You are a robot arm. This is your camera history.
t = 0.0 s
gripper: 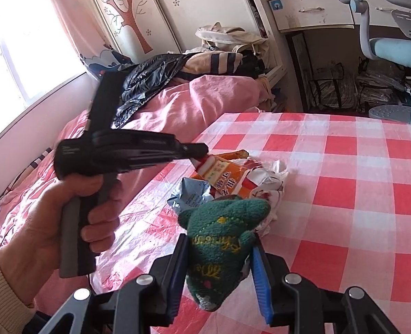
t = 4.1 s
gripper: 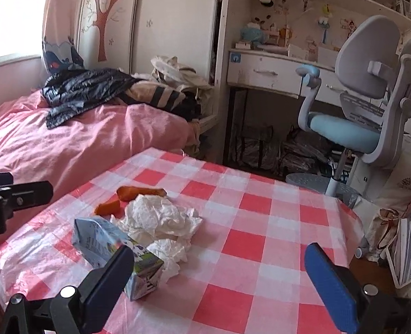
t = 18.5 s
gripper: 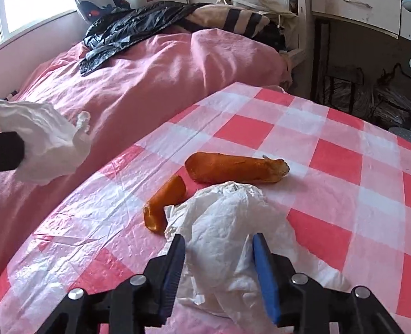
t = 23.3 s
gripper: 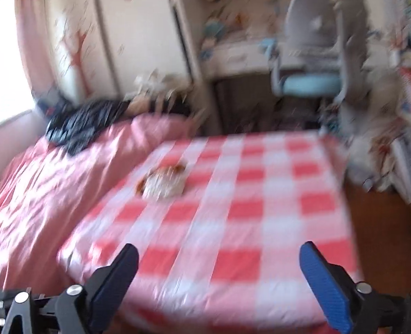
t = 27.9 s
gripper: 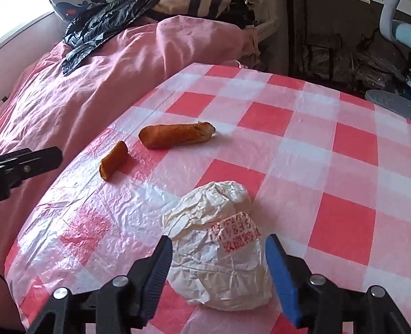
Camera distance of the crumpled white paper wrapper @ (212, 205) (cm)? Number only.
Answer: 14.5
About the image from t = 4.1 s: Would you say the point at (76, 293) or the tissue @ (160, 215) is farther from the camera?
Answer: tissue @ (160, 215)
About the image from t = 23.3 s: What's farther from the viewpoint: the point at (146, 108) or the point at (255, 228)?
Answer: point at (146, 108)
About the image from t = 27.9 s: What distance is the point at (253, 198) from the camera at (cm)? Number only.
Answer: 18.0
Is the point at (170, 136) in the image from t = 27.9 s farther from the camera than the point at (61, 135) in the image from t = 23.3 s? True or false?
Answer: false
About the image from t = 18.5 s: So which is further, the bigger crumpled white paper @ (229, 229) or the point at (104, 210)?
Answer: point at (104, 210)
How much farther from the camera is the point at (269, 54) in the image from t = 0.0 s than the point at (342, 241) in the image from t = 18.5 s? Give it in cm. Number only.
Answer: 81.6
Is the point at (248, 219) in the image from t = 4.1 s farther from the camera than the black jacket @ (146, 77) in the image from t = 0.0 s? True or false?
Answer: false
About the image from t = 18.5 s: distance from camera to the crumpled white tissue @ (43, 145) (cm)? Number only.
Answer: 8.6
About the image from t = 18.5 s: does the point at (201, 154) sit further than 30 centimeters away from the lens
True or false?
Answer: false
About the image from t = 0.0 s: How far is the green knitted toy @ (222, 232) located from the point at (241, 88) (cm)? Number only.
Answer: 62.6
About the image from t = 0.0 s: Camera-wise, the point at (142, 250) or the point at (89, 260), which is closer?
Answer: point at (89, 260)
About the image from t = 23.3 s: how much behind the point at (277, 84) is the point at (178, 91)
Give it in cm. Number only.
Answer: 31.2
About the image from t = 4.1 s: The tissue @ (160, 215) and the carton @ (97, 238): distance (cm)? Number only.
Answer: 9.2
